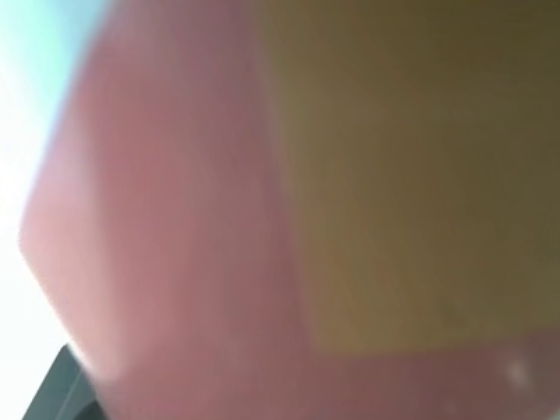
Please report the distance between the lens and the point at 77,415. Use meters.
That's 0.067 meters.

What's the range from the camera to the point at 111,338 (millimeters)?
It's about 67 millimeters away.

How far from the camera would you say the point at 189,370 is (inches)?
2.4 inches from the camera.

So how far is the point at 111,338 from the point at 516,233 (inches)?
Around 1.8 inches.

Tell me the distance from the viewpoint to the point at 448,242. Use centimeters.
4.9 centimeters.

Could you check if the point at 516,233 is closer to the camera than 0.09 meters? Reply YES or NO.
YES

